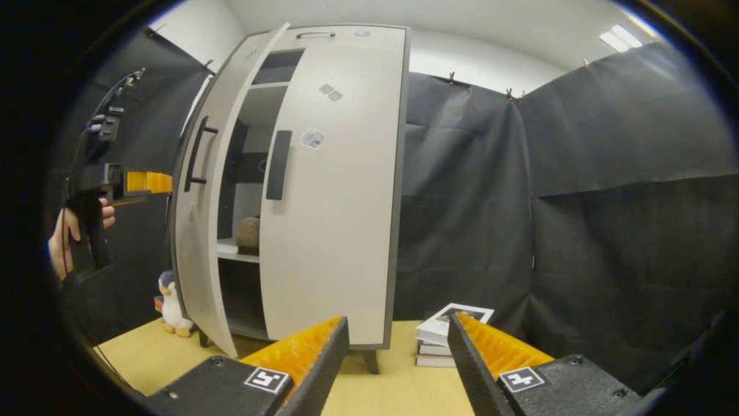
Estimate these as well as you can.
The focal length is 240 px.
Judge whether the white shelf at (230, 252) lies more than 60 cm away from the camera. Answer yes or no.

No

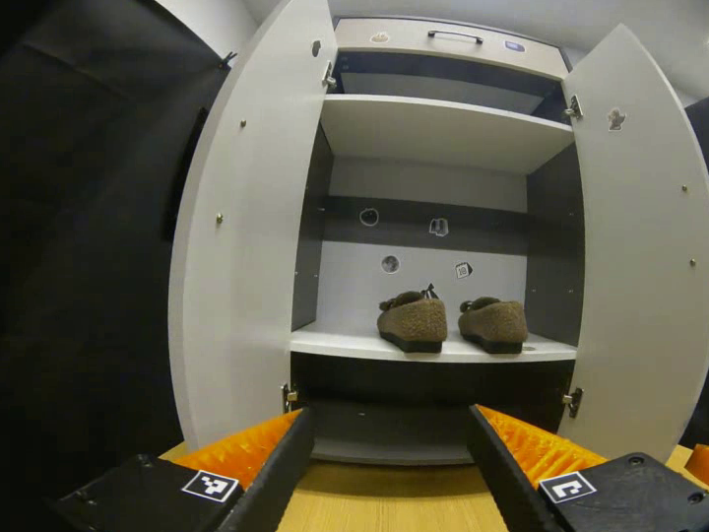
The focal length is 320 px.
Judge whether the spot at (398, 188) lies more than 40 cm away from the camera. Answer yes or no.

Yes

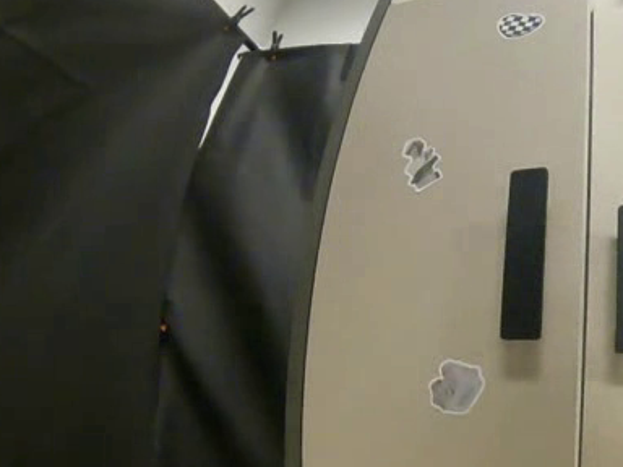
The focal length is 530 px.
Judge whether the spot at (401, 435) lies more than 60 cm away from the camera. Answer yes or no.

No

